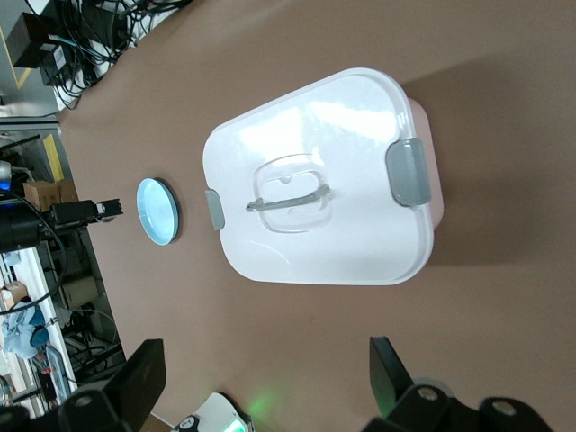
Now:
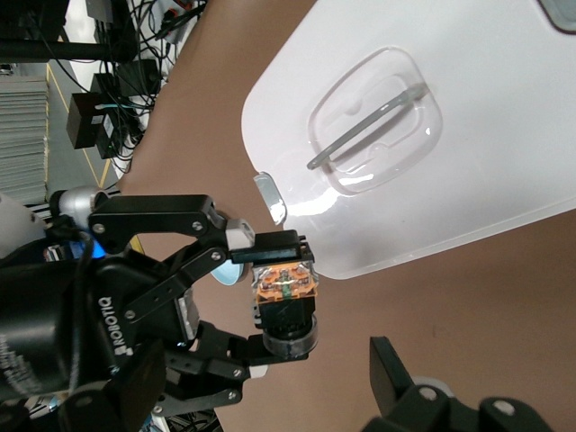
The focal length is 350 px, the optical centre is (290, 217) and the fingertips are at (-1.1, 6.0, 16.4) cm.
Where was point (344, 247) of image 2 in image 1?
[259, 261]
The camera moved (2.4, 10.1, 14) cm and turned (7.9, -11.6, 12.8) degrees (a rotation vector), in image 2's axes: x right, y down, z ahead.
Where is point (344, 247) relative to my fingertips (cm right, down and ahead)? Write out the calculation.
Match in image 1: (259, 261)
Lens distortion: small
With the camera's turn undone = (259, 261) rotated by (-7.9, 11.6, -12.8) degrees = (346, 309)
Disparity in y = 309 - 247 = 62 px
Pixels from centre = 309 - 217 = 92 px
Depth = (focal length · move down - pixels from centre · move ahead) / disparity = (350 · 10.1 - 92 · 14) / 62 = (3535 - 1288) / 62 = 2247 / 62 = 36.2 cm
Right of the camera = (x - centre x) · depth / focal length = (344 - 290) · 36.2 / 350 = 5.6 cm
Down from the camera = (y - centre y) · depth / focal length = (247 - 217) · 36.2 / 350 = 3.1 cm
Offset = (right, down, depth) - fingertips = (5.6, 3.1, 36.2) - (-1.1, 6.0, 16.4) = (6.7, -2.9, 19.8) cm
Between the fingers? no
